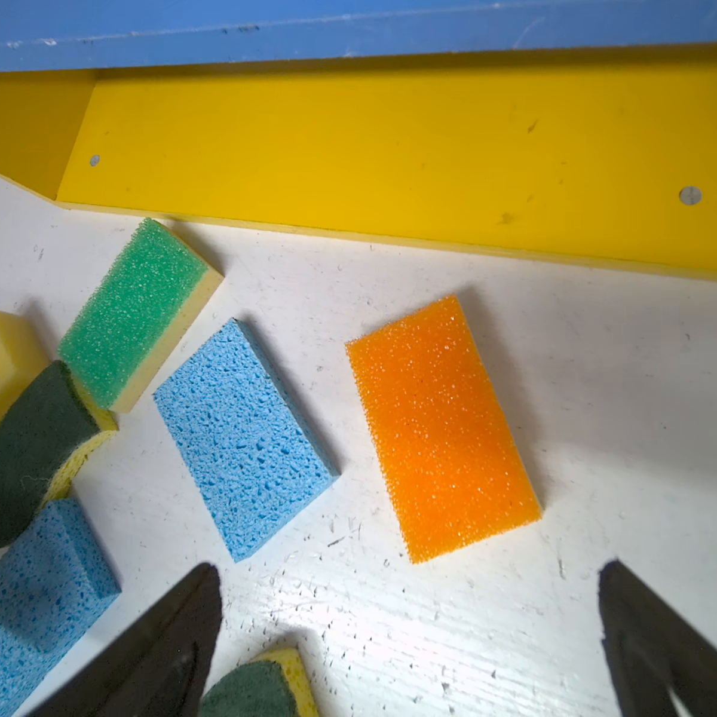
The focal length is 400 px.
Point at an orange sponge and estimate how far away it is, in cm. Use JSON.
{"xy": [441, 428], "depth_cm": 20.7}
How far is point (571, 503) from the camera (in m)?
0.202
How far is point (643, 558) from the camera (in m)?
0.190
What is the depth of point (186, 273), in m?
0.270
